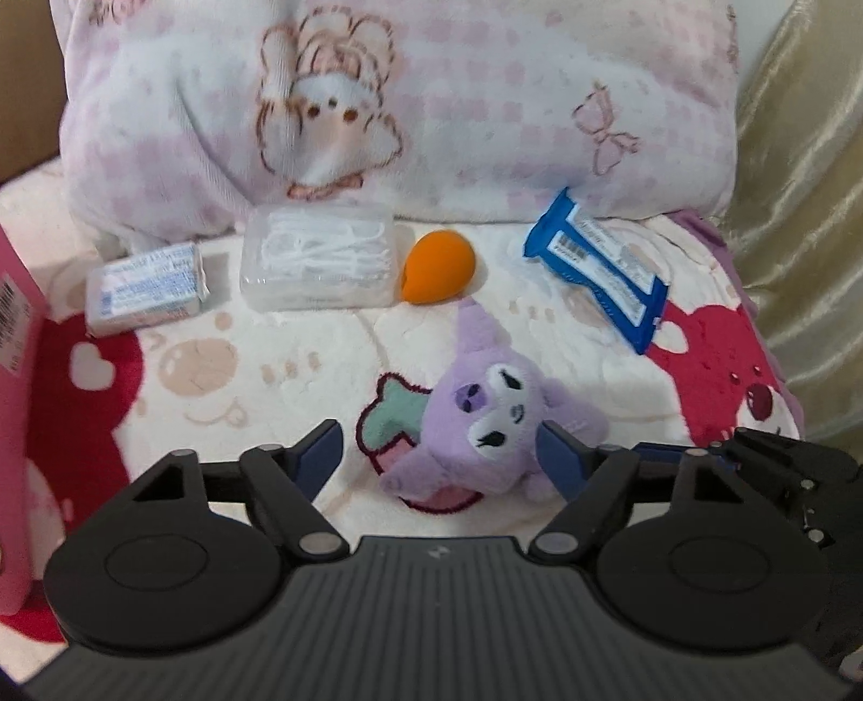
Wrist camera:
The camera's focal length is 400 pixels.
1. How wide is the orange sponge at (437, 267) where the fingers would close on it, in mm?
45 mm
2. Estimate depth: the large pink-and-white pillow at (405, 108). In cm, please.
23 cm
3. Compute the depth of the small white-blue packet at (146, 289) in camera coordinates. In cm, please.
19 cm
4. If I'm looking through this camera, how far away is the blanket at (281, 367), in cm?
21 cm
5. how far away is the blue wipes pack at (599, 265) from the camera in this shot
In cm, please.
28 cm
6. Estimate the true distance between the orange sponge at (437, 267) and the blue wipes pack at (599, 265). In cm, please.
13 cm
